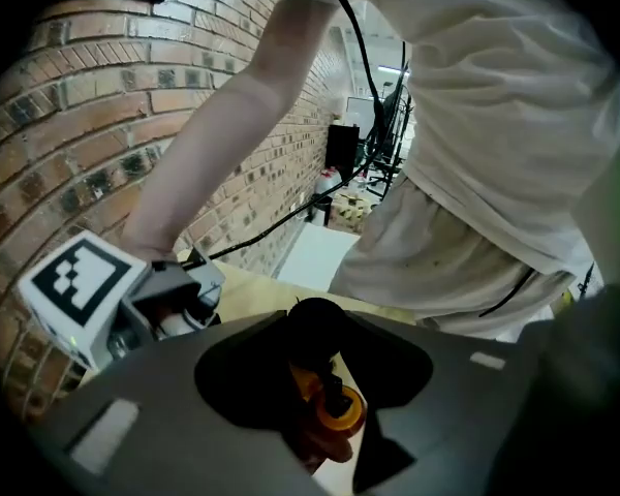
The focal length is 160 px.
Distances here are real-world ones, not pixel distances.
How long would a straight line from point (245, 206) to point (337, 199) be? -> Measured point to point, point (245, 206) and point (337, 199) are 129.2 cm apart.
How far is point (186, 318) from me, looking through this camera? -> The camera sees point (186, 318) at a depth of 9.2 cm.
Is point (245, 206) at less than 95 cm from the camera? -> Yes
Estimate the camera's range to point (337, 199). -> From the look of it, point (337, 199) is 172.3 cm from the camera.
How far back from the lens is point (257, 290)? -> Seen from the camera, point (257, 290) lies at a depth of 31.8 cm.
